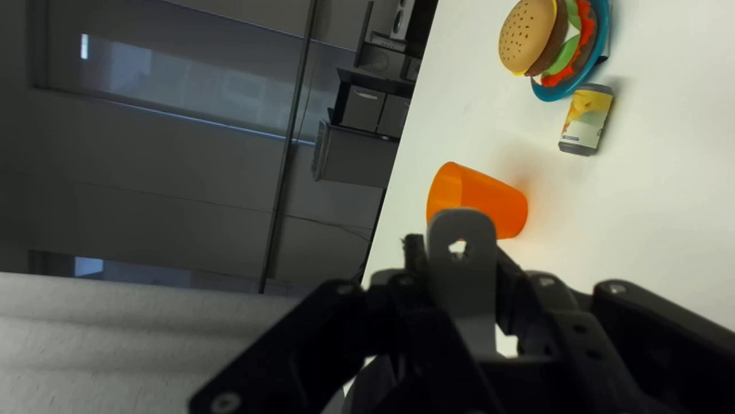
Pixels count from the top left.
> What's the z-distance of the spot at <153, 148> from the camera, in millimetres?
The camera is 3248mm from the spot at <153, 148>.
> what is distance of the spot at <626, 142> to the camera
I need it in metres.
Estimated at 0.323m.
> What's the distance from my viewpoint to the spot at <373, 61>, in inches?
It's roughly 116.3in from the lens.
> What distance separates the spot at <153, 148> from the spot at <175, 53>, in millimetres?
739mm
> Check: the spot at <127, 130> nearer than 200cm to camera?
No
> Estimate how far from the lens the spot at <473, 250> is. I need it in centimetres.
15.2cm, roughly.
